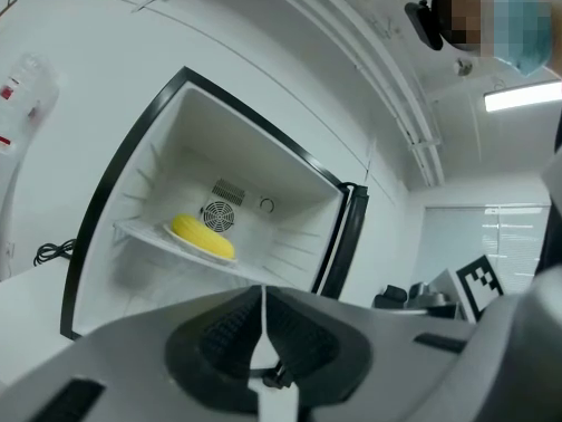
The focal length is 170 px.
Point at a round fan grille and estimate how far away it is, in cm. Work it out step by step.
Location: (217, 213)
Edges: (203, 216), (233, 216)
Size in the image = 233 - 203 = 30 px
Actual size ≈ 8.0 cm
Depth = focal length * actual size / size in the image = 170 * 8.0 / 30 = 45.3 cm
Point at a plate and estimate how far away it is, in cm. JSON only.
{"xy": [211, 257], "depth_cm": 26.6}
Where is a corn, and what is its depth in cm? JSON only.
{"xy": [185, 224], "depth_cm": 29.3}
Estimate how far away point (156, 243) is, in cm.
21.9
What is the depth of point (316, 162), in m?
0.32
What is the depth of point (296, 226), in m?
0.43
